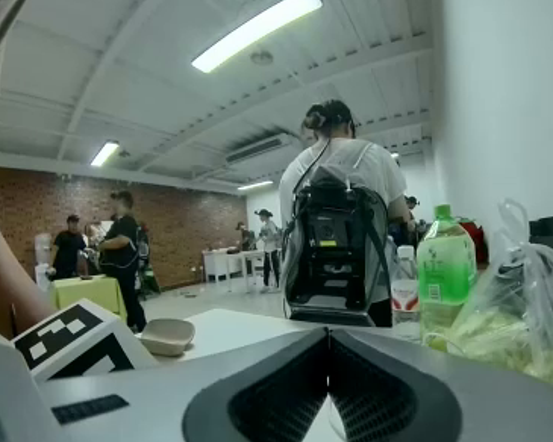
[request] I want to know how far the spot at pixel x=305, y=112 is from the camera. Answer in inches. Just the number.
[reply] 131.8
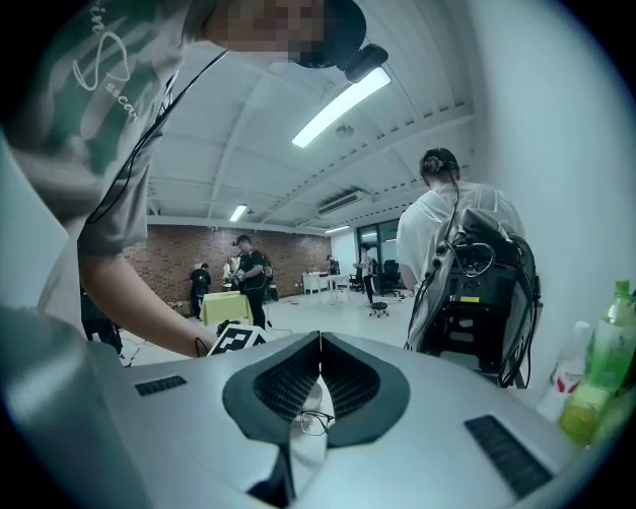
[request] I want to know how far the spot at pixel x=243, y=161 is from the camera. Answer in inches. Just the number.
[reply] 86.0
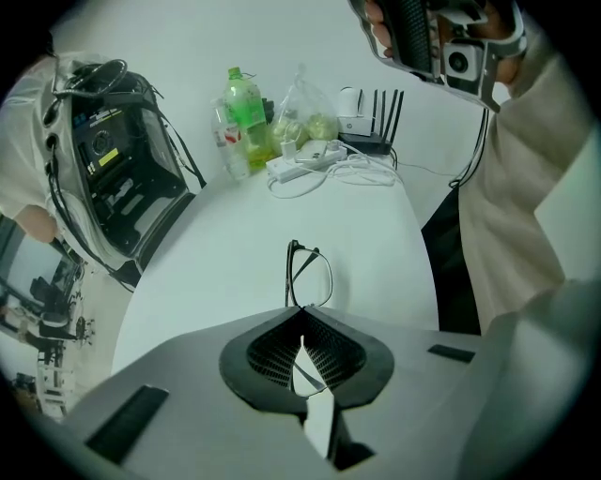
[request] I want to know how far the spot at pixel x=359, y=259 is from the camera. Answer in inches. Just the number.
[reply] 8.8
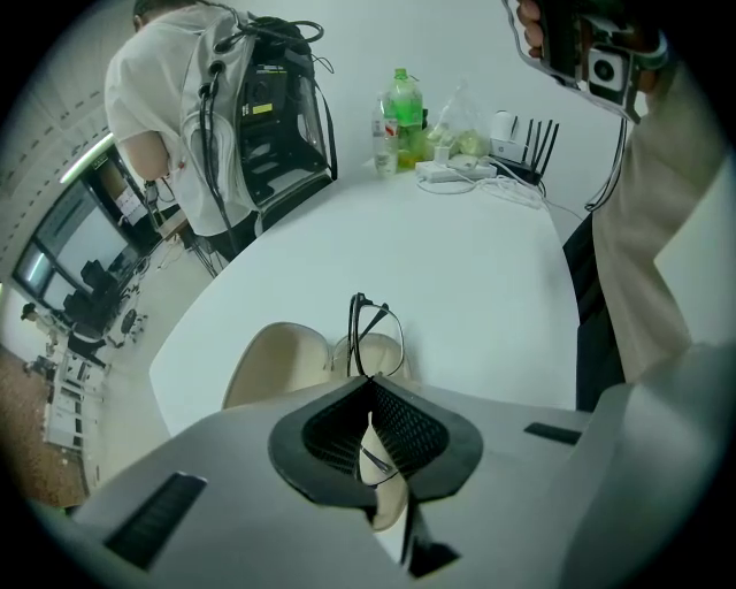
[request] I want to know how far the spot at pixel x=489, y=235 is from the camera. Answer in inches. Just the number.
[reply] 10.3
